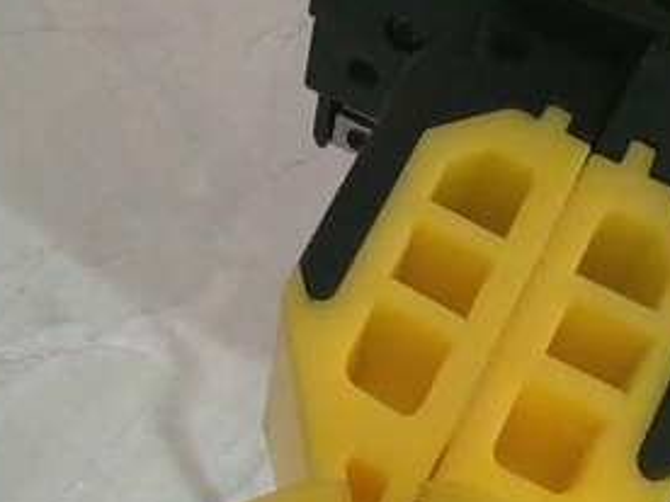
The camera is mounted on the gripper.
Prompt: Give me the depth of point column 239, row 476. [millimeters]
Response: 402

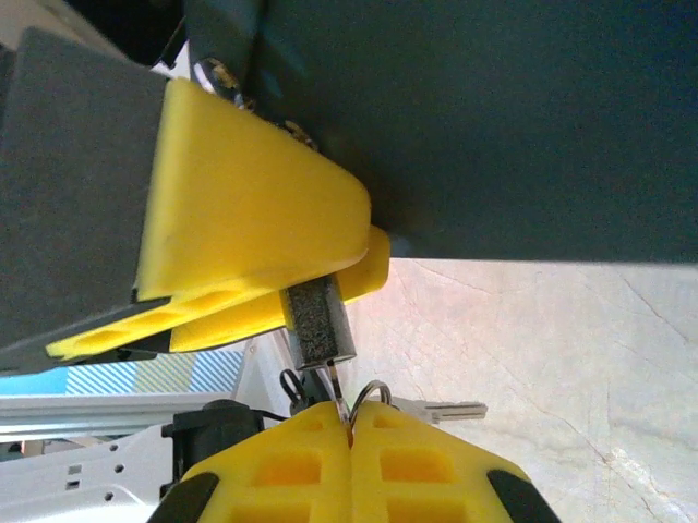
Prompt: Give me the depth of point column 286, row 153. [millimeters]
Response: 74

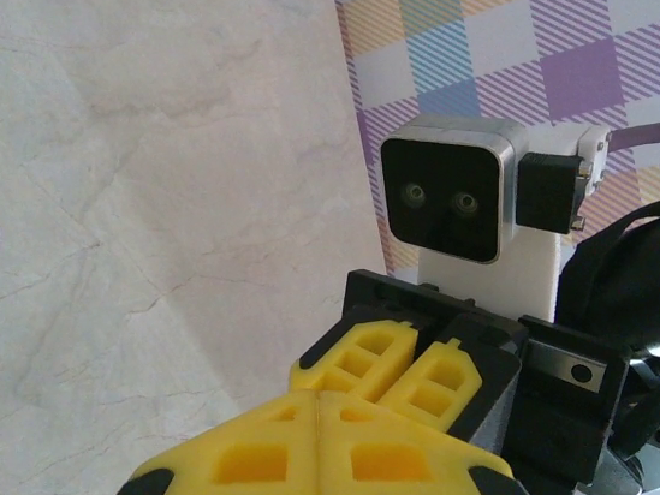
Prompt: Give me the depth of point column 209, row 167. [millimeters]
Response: 373

